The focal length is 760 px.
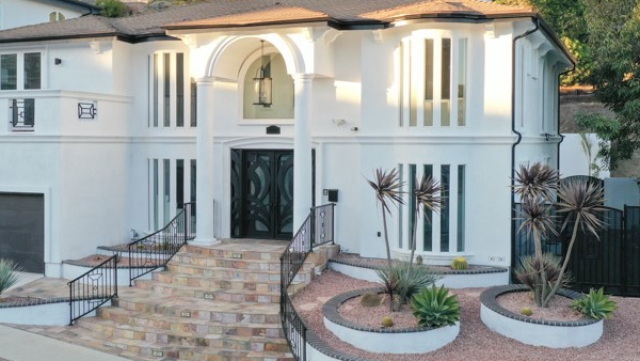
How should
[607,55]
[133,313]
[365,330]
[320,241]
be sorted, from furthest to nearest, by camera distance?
[607,55] > [320,241] > [133,313] > [365,330]

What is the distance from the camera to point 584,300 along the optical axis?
13.1m

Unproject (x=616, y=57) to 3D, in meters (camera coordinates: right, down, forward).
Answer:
(8.52, -3.59, 22.95)

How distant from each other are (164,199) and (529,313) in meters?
9.91

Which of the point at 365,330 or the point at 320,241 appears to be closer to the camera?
the point at 365,330

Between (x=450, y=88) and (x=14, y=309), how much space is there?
33.1 feet

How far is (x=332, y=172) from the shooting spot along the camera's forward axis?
1805 centimetres

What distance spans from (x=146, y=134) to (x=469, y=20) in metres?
8.59

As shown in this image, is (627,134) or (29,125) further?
(627,134)

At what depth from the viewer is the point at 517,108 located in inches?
677

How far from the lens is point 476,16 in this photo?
16133mm

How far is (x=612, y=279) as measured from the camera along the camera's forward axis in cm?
1571

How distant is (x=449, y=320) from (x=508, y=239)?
15.4 ft

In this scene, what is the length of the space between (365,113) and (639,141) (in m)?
10.5

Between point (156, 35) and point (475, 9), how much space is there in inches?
304

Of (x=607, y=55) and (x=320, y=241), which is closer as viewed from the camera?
(x=320, y=241)

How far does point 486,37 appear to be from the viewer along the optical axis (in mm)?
16663

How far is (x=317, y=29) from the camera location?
1663 centimetres

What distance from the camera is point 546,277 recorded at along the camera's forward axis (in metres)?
13.9

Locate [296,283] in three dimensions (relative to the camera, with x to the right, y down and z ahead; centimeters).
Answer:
(-49, 205, 1533)

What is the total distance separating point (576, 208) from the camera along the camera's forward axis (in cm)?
1356

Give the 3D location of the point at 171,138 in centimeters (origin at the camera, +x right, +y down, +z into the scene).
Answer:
(-382, -108, 1932)

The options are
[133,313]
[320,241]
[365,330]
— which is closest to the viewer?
[365,330]
